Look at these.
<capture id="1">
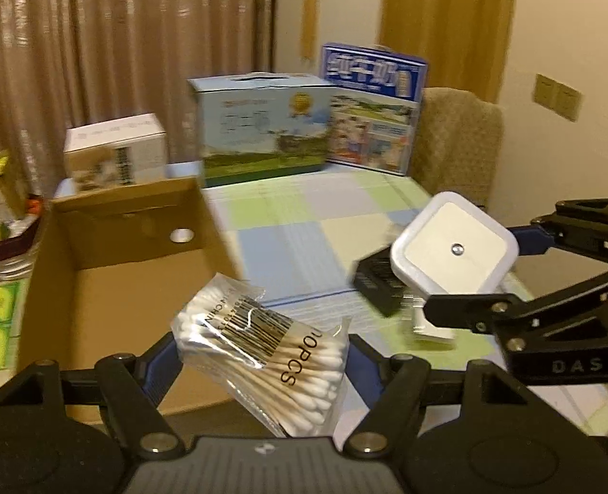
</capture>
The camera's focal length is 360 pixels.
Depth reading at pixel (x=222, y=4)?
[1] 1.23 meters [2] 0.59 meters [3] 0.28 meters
[1] 1.23 meters
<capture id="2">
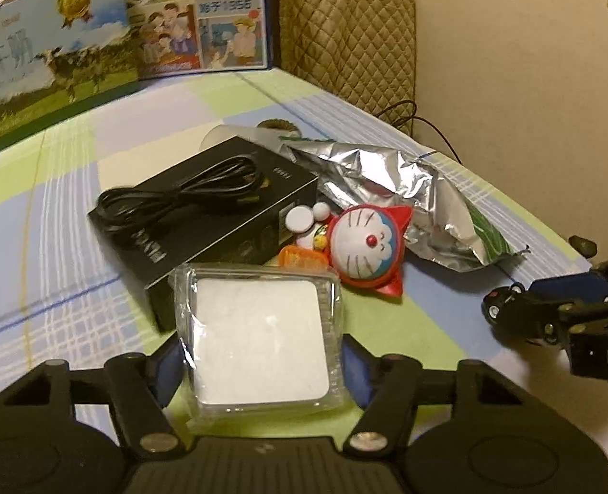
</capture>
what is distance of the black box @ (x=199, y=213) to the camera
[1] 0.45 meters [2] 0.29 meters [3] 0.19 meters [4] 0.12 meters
[3] 0.19 meters
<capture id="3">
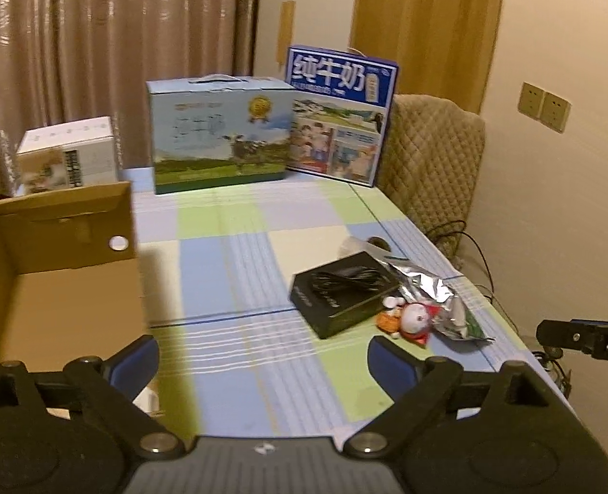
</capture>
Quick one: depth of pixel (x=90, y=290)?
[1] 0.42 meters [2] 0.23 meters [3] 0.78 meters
[1] 0.42 meters
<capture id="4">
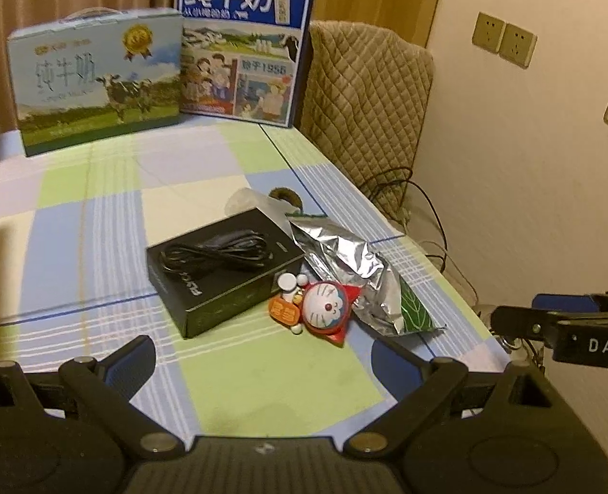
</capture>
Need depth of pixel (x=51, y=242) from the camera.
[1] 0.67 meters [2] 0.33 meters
[2] 0.33 meters
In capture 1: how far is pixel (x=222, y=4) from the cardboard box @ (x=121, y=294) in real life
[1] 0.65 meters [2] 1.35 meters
[2] 1.35 meters
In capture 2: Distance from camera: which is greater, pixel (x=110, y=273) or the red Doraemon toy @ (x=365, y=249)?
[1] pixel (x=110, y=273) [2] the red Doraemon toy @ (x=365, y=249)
[1] pixel (x=110, y=273)
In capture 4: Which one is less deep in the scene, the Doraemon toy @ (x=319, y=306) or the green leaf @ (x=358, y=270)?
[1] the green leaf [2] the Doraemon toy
[2] the Doraemon toy
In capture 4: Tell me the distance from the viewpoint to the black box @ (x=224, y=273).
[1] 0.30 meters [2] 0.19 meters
[1] 0.30 meters
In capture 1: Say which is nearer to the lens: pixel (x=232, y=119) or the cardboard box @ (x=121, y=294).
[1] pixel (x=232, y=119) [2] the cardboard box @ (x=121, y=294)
[2] the cardboard box @ (x=121, y=294)
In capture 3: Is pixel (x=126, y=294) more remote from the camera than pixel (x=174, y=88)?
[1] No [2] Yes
[1] No
